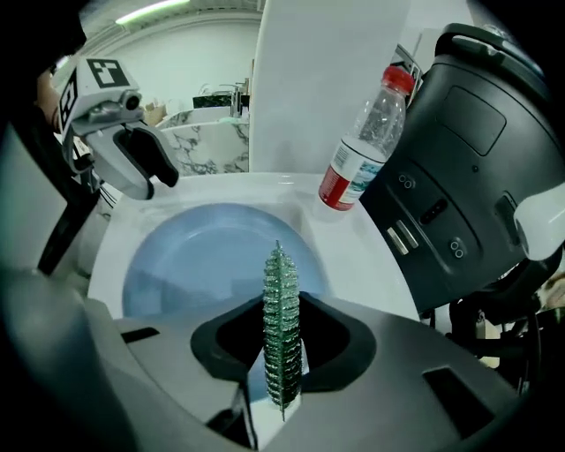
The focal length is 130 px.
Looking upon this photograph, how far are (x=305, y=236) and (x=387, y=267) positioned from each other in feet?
0.475

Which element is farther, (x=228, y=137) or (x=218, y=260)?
(x=228, y=137)

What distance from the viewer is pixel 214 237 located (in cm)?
18.8

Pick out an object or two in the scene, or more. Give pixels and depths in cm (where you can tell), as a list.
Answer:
- plate (195, 257): 16.7 cm
- large black bin (469, 177)
- green glittery scrubber (280, 282)

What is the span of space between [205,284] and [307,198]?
0.224 m

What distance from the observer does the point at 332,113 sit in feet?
0.701

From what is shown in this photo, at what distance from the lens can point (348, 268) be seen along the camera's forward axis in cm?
18.6

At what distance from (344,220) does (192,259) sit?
0.253 m

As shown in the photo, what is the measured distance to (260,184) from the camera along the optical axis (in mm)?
246

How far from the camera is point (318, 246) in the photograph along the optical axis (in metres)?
0.205

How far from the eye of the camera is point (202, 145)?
43.9 cm

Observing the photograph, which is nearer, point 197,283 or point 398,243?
point 197,283

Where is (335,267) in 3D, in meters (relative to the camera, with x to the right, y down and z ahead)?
(0.077, 0.063, 0.188)

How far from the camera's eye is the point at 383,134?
103mm

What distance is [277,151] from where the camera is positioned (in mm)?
268

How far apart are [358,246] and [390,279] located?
2.91 inches

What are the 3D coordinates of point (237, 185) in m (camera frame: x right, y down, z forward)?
(-0.089, -0.076, 0.234)

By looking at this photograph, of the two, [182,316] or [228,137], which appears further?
[228,137]
